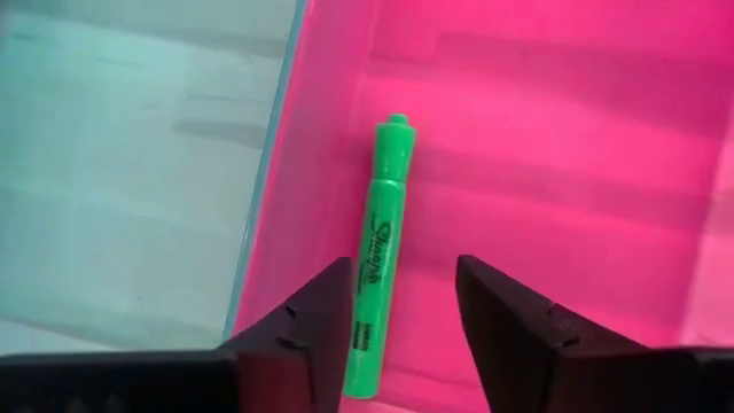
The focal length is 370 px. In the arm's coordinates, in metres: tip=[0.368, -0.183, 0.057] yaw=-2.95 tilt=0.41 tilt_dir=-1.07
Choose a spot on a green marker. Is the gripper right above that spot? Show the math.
Green marker: at (376, 255)
Where the gripper would land: (413, 252)
Gap right in the picture ≈ -0.014 m
Gap up in the picture ≈ 0.001 m
Picture right, in the arm's axes = (cos(yaw), sin(yaw)) = (cos(-2.95), sin(-2.95)) = (-0.982, -0.190)
Picture up, in the arm's axes = (-sin(yaw), cos(yaw)) = (0.190, -0.982)
Move = gap right × picture right + gap up × picture up = -0.014 × (-0.982, -0.190) + 0.001 × (0.190, -0.982) = (0.014, 0.002) m
Target = tip + move = (0.368, -0.183) + (0.014, 0.002) = (0.382, -0.181) m
Length of the move = √(0.014² + 0.002²) = 0.014 m
Lined up (within 0.02 m)? 0.014 < 0.02, so yes
